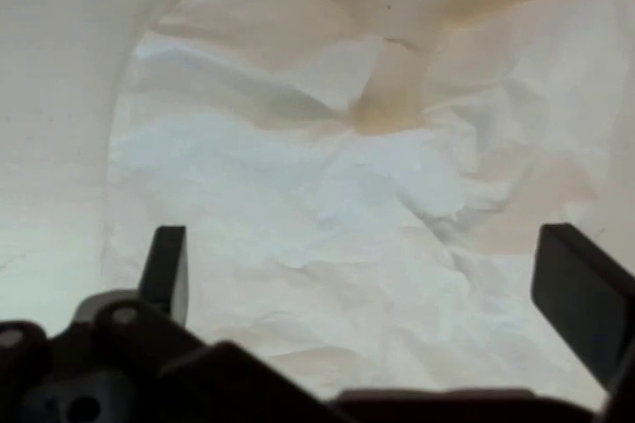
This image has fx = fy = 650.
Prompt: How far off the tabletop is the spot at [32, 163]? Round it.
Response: ~0 cm

